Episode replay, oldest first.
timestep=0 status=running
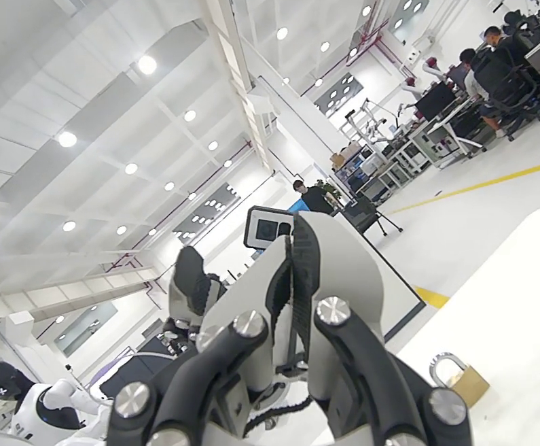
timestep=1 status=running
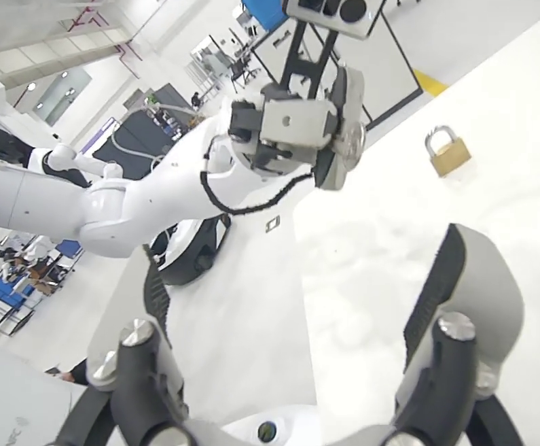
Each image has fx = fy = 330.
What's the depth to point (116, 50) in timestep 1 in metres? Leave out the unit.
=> 5.84
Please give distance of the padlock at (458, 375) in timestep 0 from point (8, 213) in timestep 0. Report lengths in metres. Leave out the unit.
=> 4.53
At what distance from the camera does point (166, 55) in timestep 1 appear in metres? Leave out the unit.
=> 5.93
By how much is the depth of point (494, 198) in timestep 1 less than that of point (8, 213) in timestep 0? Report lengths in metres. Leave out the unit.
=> 3.26
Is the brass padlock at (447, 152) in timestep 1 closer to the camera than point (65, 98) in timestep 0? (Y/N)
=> Y
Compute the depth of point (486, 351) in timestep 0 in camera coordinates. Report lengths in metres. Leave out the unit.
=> 0.38
